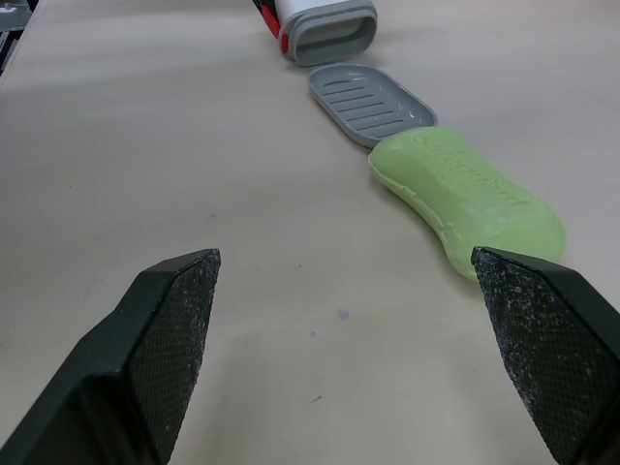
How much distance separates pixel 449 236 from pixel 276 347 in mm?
78

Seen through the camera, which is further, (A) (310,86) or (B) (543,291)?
(A) (310,86)

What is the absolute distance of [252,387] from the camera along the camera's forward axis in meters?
0.108

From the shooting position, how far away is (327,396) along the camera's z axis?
0.109 metres

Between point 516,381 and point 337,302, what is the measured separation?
0.062 m

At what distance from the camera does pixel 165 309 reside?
6.8cm

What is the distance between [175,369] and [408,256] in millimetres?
103

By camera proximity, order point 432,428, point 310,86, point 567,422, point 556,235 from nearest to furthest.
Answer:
1. point 567,422
2. point 432,428
3. point 556,235
4. point 310,86

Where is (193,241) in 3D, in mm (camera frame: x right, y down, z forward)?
(-48, 3, 152)

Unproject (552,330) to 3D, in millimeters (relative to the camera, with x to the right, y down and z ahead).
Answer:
(45, 18, 70)

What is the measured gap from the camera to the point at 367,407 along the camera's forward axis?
10.7 cm

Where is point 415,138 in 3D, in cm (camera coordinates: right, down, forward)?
(4.8, -4.4, 17.4)

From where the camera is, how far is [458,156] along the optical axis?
0.166m

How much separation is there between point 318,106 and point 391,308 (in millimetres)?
162

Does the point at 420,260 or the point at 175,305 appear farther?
the point at 420,260

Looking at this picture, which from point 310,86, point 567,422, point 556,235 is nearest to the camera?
point 567,422

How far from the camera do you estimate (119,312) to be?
65 millimetres

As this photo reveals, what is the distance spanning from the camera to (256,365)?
113 mm

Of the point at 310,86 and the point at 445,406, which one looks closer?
the point at 445,406

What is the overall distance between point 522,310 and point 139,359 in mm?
75

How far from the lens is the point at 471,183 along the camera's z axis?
0.502 feet

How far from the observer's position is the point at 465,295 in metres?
0.138

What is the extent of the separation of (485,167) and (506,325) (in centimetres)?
9.7
